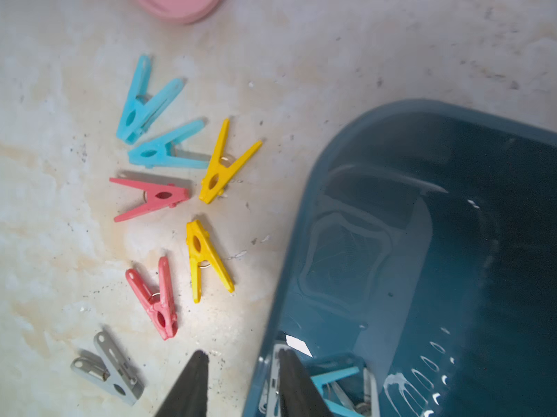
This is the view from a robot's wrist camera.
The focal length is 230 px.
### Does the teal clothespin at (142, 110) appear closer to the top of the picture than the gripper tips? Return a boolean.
True.

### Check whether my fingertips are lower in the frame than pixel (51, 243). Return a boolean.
True.

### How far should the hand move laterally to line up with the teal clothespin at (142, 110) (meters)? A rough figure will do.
Left 0.07 metres.

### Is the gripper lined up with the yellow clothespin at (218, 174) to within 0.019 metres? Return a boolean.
False

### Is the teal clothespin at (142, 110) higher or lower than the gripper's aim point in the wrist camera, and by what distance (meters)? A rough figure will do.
Up 0.08 metres.

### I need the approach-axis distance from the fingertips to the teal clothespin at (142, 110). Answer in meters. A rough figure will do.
About 0.11 metres.

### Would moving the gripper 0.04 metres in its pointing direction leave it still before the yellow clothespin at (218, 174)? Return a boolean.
True

